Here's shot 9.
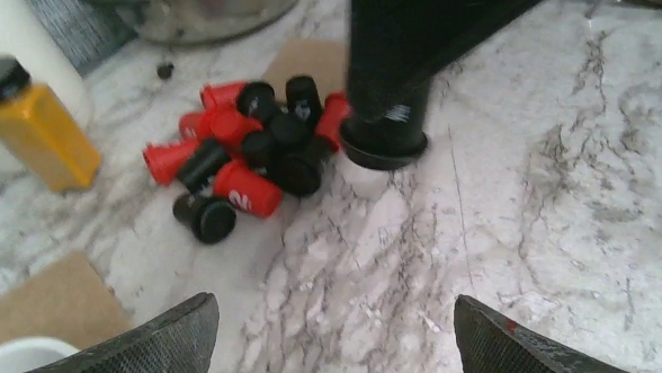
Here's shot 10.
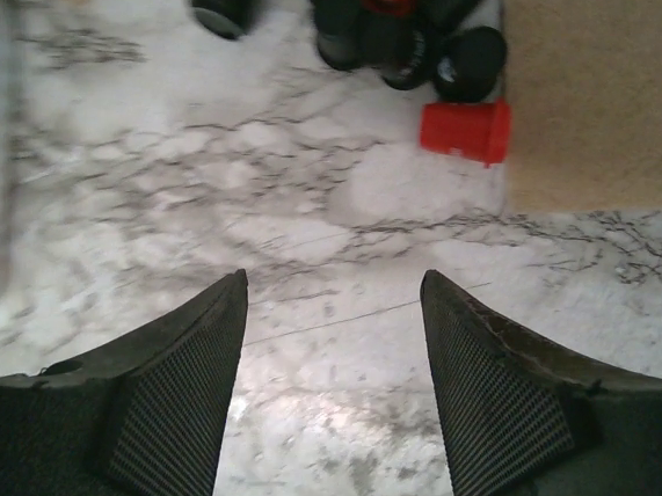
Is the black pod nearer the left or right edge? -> left
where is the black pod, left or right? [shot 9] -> left
